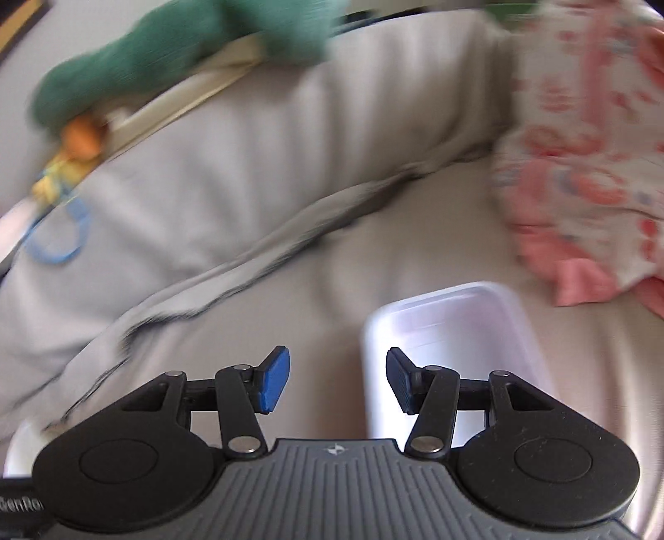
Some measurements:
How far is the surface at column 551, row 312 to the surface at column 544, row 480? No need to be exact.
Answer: about 238 millimetres
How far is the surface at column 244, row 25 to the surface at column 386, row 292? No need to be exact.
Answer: about 386 millimetres
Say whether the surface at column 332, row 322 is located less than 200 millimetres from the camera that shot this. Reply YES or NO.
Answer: NO
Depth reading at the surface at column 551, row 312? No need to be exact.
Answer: about 223 millimetres
